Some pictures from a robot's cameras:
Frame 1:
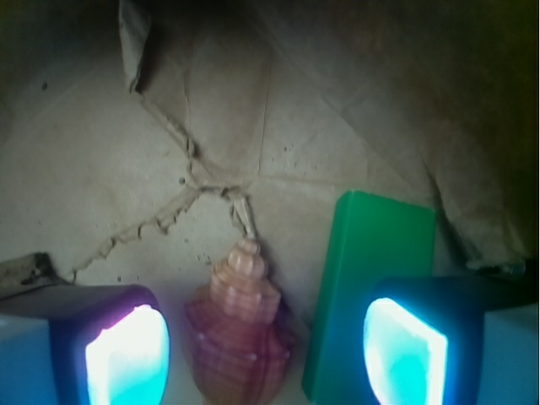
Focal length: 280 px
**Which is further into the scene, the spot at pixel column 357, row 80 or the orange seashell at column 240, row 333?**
the spot at pixel column 357, row 80

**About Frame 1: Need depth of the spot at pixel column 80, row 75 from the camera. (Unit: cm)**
11 cm

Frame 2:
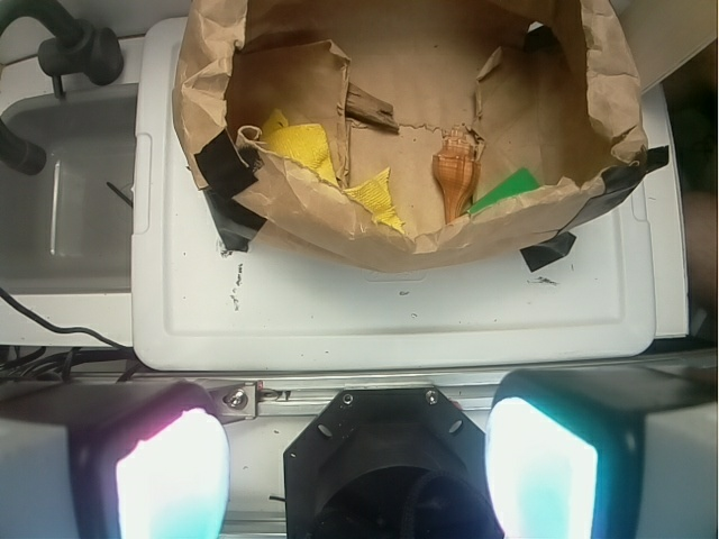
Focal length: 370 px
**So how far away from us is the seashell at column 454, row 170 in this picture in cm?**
28 cm

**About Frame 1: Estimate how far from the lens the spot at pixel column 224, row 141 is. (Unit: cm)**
10 cm

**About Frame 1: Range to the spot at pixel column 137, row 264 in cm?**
10 cm

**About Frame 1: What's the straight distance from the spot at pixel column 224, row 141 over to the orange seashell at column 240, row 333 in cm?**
7 cm

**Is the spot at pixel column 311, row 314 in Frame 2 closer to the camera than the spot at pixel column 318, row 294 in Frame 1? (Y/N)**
N

